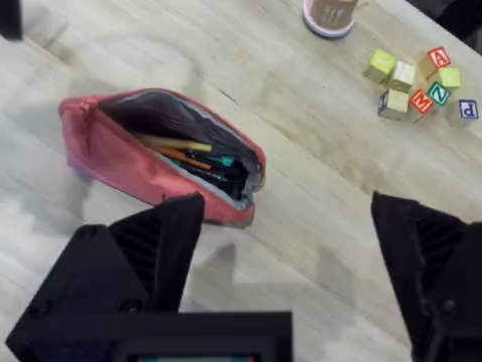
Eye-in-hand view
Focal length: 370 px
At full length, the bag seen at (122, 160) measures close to 226 millimetres.
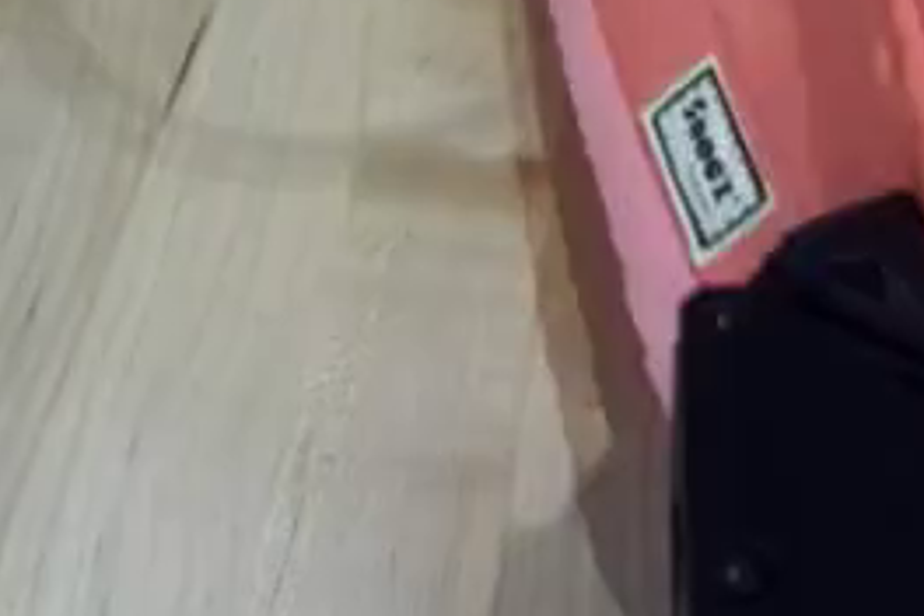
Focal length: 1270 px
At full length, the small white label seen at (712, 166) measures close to 30 millimetres.
